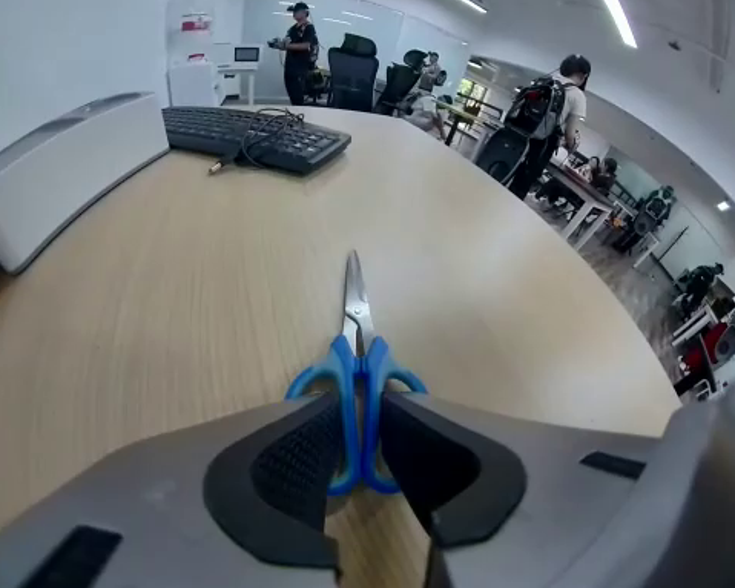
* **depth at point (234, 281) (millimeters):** 134
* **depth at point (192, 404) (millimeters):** 87
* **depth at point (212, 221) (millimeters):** 161
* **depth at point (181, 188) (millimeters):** 180
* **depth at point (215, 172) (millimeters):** 208
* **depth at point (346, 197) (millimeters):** 227
